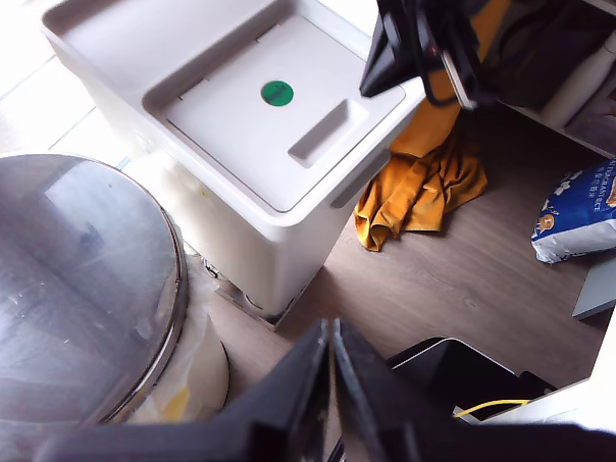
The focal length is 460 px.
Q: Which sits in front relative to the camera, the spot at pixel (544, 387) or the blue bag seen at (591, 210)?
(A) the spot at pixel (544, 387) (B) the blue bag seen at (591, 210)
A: A
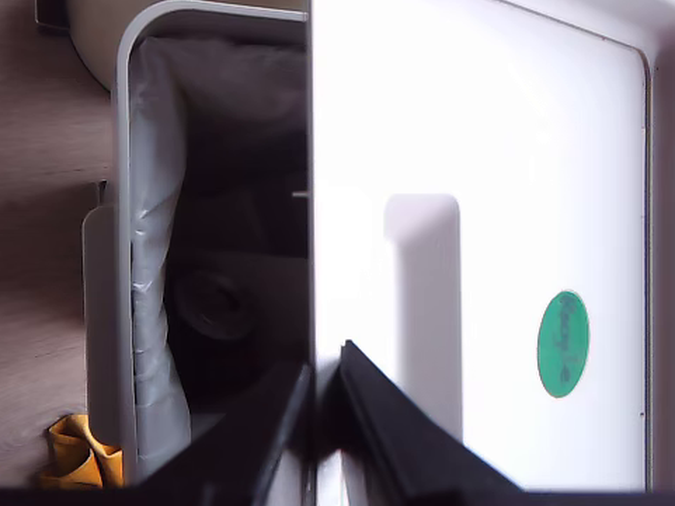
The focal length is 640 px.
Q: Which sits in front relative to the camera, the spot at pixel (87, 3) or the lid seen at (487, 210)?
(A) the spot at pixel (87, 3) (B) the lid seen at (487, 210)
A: B
